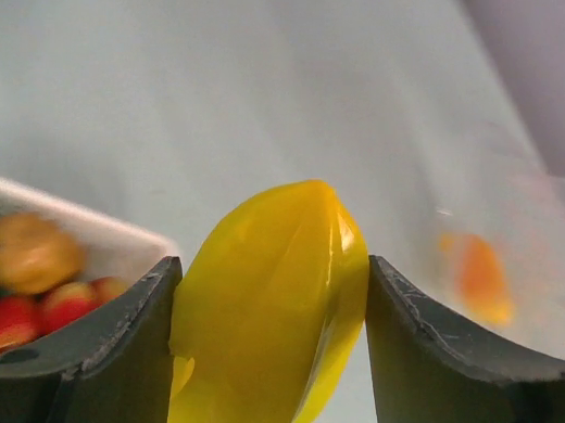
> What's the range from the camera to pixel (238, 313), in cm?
approx. 12.8cm
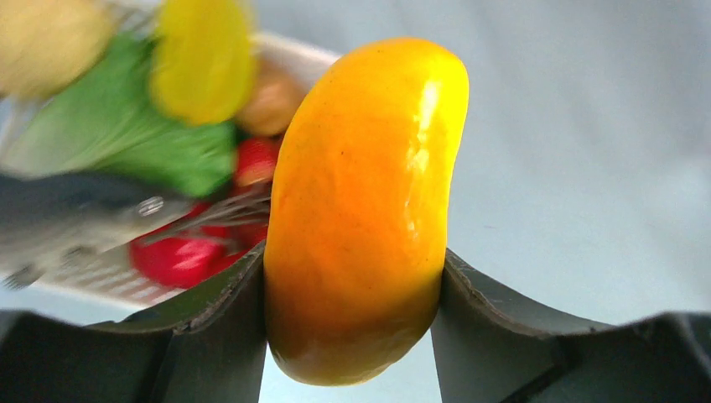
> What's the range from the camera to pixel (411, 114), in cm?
approx. 9.8cm
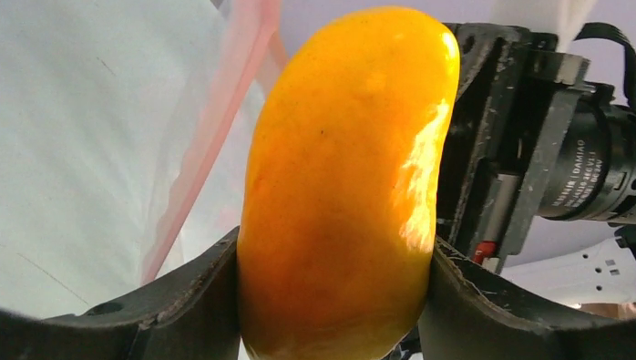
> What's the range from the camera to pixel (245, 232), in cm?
approx. 11.1cm
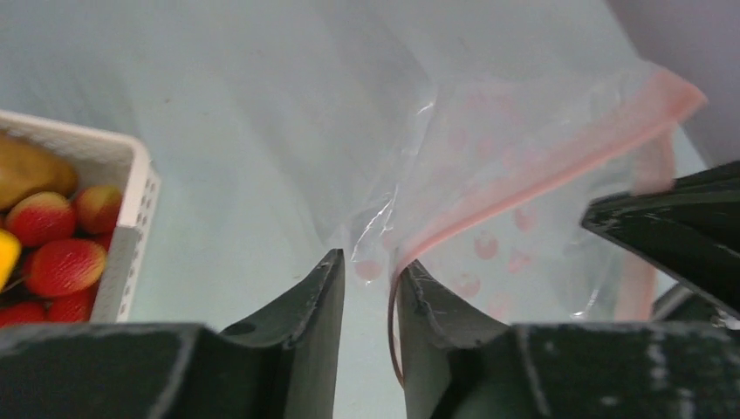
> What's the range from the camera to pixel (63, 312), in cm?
approx. 25.0cm
